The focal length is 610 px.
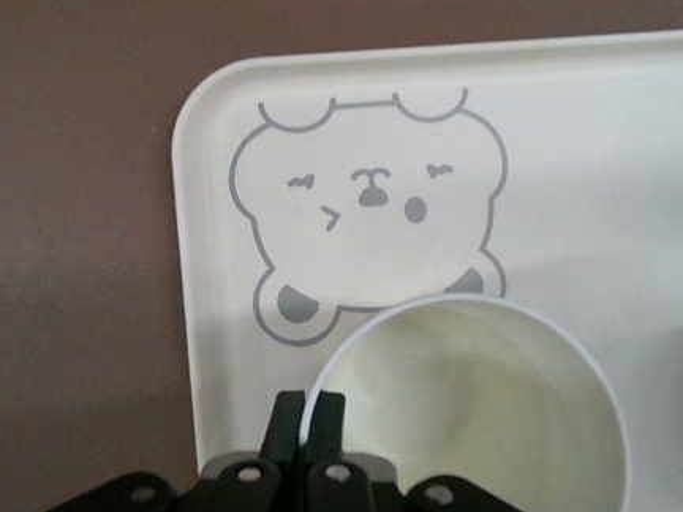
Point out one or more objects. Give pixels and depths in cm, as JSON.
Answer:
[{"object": "cup", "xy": [476, 419], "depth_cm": 21.8}]

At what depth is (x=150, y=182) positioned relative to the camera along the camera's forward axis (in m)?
0.23

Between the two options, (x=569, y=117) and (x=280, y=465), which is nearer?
(x=280, y=465)

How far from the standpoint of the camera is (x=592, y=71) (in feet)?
0.75

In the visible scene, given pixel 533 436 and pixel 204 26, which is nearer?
pixel 533 436

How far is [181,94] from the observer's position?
225mm

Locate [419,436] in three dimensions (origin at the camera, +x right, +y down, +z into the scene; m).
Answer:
(0.028, 0.064, 0.222)

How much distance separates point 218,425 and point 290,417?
8.5 centimetres

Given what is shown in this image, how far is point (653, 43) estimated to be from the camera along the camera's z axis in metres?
0.23

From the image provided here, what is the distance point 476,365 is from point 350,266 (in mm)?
57

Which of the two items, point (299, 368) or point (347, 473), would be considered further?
point (299, 368)

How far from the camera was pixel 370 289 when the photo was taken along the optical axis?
0.23 metres

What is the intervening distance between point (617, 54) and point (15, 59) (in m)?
0.23

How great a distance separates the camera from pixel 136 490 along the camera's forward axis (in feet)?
0.37

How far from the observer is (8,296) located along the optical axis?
224 mm

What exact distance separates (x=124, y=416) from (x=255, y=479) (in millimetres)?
124

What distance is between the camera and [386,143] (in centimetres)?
22.6

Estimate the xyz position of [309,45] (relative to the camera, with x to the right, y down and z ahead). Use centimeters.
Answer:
(-1.2, -7.9, 22.6)
